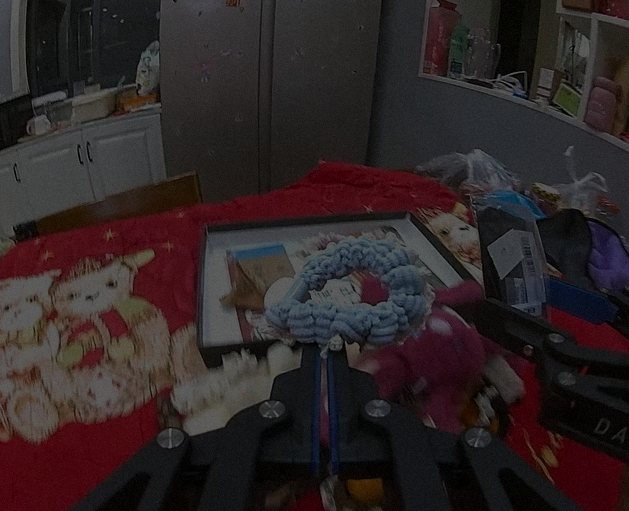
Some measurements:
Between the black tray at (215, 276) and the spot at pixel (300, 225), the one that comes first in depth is the black tray at (215, 276).
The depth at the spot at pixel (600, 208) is 18.8 inches.
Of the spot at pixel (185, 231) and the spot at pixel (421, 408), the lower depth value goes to the spot at pixel (421, 408).
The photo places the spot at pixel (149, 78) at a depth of 52.8 inches.
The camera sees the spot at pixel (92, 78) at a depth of 56.0 inches.
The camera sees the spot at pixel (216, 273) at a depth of 15.2 inches.
